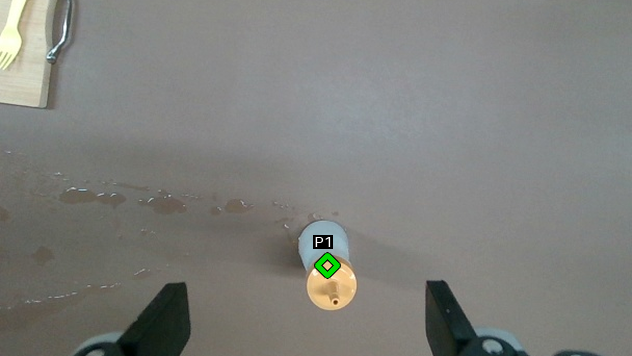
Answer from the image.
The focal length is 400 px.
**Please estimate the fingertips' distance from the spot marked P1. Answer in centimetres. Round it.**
27cm

